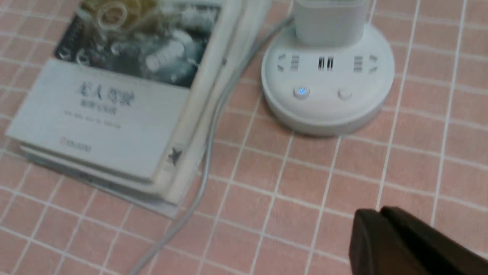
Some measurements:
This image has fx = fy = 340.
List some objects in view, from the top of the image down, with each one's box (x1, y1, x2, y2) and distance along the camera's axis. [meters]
1. white book: [6, 0, 266, 217]; 0.375 m
2. white round power strip: [262, 24, 395, 136]; 0.349 m

